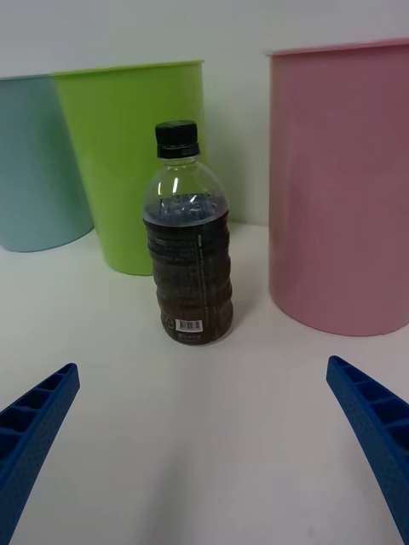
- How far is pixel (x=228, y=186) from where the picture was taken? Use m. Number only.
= 0.498
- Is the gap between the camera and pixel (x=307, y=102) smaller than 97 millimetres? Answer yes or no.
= no
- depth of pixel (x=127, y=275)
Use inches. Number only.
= 16.4
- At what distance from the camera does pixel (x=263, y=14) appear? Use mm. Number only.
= 367
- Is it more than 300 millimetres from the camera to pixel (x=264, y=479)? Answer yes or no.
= no
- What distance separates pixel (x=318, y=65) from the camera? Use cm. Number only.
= 20.0
